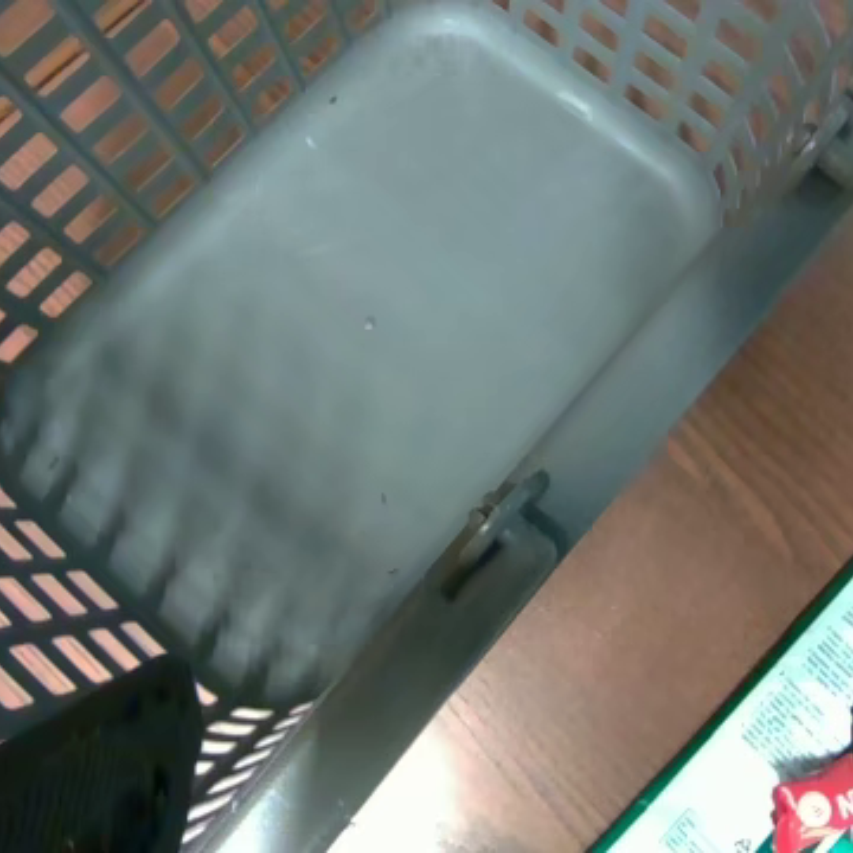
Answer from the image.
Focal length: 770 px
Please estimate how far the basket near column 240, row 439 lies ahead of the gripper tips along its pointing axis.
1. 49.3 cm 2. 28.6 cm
2. 28.6 cm
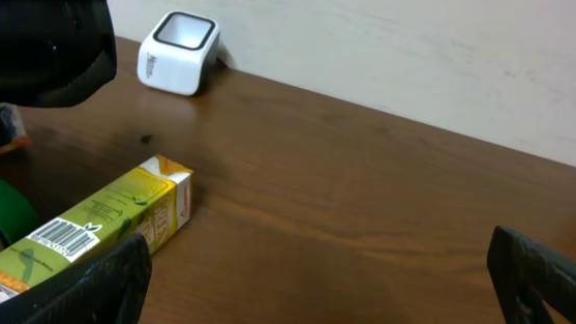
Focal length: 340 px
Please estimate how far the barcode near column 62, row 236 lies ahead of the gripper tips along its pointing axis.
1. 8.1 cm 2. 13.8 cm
1. 8.1 cm
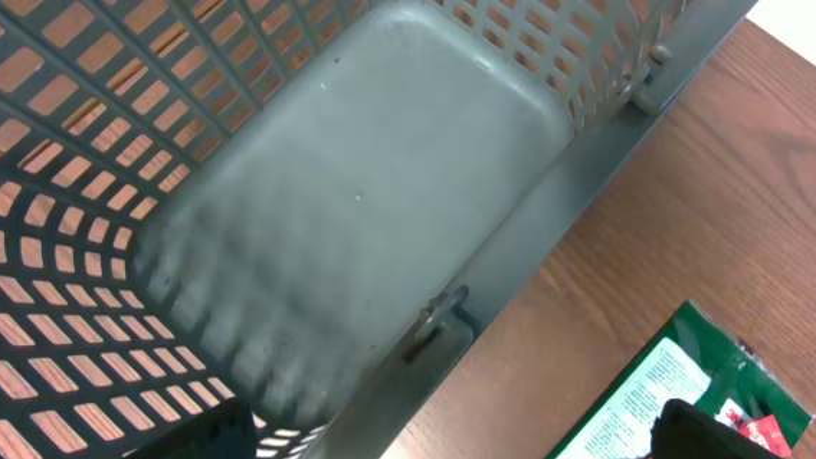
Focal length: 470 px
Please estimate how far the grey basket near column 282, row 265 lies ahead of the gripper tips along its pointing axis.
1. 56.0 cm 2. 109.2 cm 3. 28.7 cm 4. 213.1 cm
3. 28.7 cm
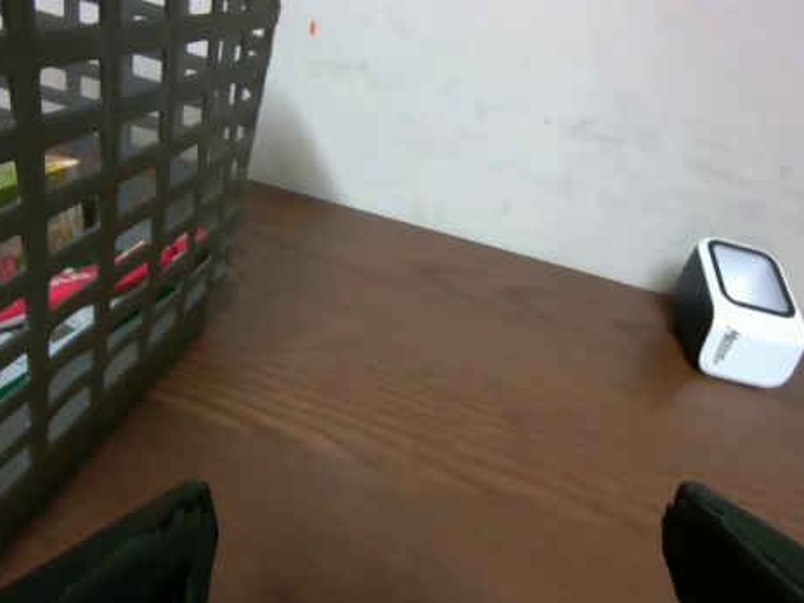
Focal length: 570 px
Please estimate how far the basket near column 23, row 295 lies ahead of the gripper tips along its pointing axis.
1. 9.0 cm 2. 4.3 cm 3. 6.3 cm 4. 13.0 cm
1. 9.0 cm
